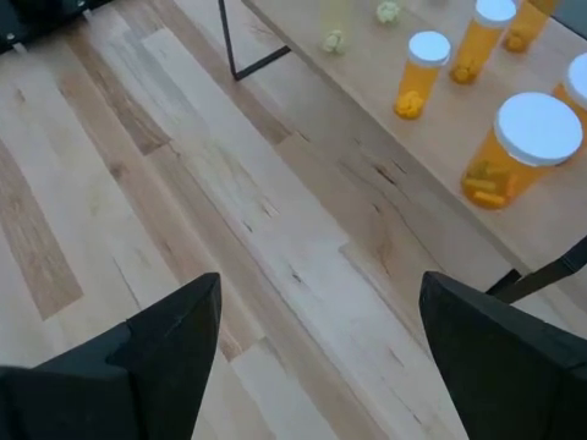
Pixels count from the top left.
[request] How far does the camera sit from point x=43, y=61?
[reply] 55 centimetres
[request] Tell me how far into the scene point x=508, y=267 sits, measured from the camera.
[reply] 41 centimetres
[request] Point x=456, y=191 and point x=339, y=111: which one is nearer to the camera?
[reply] Point x=456, y=191
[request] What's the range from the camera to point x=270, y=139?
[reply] 48 centimetres
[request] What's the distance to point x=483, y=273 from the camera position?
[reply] 41 centimetres
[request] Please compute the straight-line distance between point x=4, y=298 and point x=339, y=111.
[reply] 43 centimetres
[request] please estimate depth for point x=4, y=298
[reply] 41 centimetres
